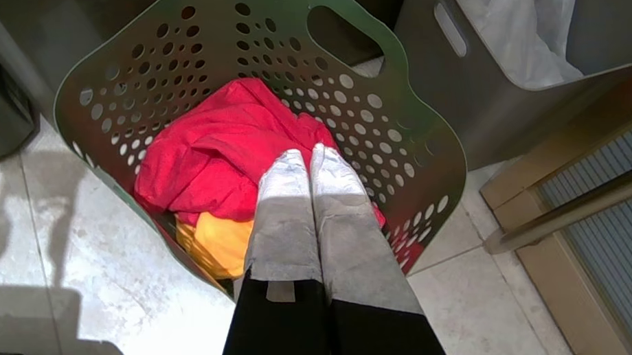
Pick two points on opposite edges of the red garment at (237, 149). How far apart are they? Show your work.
Real size: about 21.0 cm
Opposite edges: (164, 210), (287, 108)
Apparent size = sqrt((287 - 164)^2 + (210 - 108)^2) = 160 px
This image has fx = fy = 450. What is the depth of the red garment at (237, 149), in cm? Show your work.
Depth = focal length * real size / apparent size = 450 * 21.0 / 160 = 59.1 cm
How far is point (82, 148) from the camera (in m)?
0.458
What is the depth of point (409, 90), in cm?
46.0
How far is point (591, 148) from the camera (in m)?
0.538
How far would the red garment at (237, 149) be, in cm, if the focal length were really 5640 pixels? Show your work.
Depth = focal length * real size / apparent size = 5640 * 21.0 / 160 = 740.2 cm
